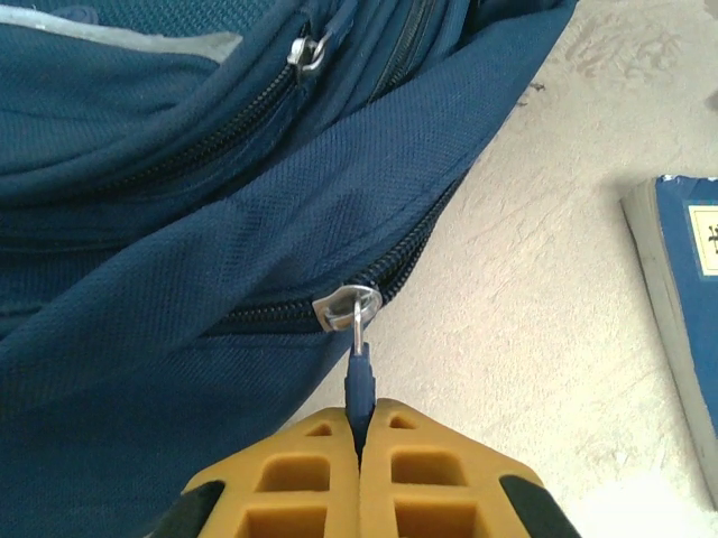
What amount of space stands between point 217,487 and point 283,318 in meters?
0.048

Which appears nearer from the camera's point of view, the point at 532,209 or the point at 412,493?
the point at 412,493

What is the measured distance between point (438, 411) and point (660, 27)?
10.22 inches

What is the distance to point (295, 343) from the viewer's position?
0.361 feet

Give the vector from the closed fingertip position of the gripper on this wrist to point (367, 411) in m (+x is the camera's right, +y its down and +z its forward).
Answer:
(0.002, -0.006, -0.010)

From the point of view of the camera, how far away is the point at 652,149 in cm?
21.6

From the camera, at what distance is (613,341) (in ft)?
0.578

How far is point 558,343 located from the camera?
17.4 centimetres

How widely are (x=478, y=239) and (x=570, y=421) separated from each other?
0.262 ft

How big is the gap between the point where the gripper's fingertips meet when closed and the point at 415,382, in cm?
7.4

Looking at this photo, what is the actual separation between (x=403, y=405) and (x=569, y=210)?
150 mm

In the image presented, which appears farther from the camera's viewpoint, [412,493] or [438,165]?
[438,165]

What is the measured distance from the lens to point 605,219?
0.198 m

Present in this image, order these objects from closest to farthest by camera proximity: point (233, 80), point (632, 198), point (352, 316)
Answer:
point (352, 316) → point (233, 80) → point (632, 198)

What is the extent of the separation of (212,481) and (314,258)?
52 mm

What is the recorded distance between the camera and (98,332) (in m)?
0.086

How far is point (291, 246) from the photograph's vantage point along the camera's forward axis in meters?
0.101

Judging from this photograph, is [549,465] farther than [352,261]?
Yes

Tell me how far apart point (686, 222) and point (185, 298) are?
19.8 centimetres

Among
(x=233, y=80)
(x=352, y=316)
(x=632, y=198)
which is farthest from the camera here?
(x=632, y=198)

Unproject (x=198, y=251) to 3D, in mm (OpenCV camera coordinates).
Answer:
(-33, -3, 91)

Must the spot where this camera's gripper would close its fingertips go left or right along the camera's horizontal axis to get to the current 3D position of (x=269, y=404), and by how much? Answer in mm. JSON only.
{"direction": "left", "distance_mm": 23}

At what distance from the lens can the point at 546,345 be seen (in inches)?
6.82

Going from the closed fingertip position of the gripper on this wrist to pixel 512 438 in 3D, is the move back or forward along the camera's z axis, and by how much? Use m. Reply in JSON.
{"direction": "forward", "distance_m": 0.065}

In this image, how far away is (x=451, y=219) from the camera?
0.192m

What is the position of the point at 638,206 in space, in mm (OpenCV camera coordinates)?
(126, -26, 192)

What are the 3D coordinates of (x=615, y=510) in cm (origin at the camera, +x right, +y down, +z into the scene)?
(9.2, 8.6, 15.2)
